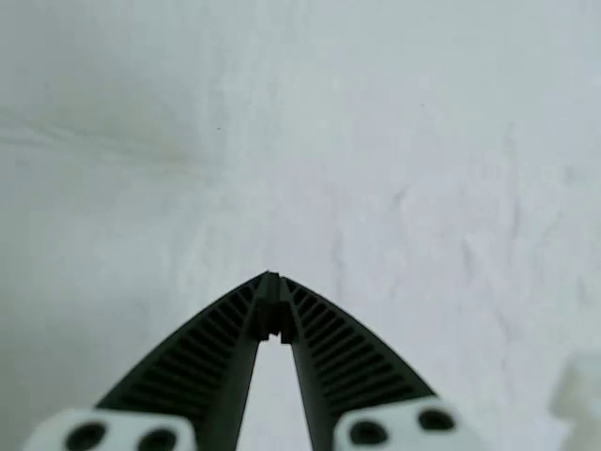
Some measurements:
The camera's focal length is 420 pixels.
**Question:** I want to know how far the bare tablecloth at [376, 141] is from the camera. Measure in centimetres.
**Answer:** 18.7

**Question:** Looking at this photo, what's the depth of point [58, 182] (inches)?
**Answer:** 7.4

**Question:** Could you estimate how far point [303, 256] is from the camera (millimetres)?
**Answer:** 192

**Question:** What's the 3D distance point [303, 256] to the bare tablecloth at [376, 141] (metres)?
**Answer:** 0.060

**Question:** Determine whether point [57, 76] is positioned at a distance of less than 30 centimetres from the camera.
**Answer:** Yes

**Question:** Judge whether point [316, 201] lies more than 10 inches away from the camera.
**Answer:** No

